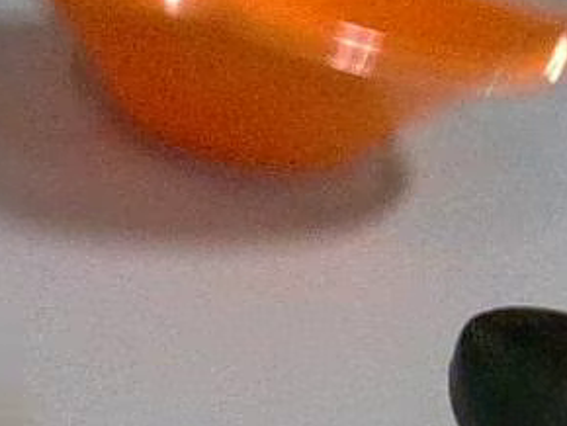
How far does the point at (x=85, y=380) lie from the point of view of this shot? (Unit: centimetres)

About 15.2 centimetres from the camera.

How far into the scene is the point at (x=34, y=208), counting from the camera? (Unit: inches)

Roughly 8.0 inches.

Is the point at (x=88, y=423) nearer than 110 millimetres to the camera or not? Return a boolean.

False

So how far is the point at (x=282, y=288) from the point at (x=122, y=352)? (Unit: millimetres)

The distance is about 56 millimetres.

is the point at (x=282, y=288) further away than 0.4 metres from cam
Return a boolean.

False

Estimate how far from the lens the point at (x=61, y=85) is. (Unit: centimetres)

Close to 27.7 centimetres.

